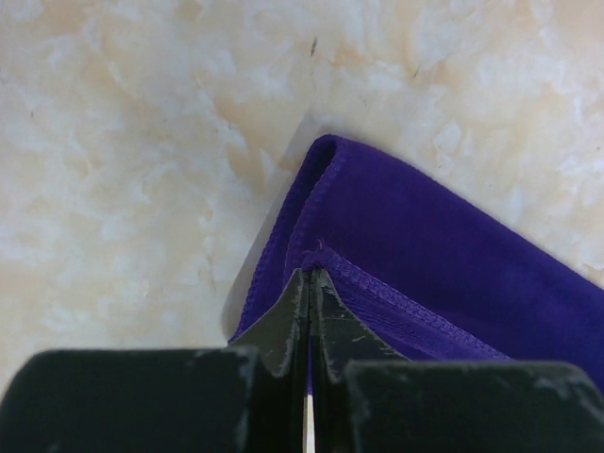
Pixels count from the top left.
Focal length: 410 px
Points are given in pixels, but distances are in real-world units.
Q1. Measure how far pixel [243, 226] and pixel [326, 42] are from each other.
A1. Somewhere around 9.9cm.

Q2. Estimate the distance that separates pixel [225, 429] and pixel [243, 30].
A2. Just about 18.9cm.

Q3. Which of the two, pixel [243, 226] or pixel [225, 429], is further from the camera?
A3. Pixel [243, 226] is deeper.

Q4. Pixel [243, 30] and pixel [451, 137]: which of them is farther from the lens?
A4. pixel [451, 137]

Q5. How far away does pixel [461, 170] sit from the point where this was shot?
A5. About 23.1cm from the camera.

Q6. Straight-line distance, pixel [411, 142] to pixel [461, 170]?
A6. About 3.6cm, straight-line.

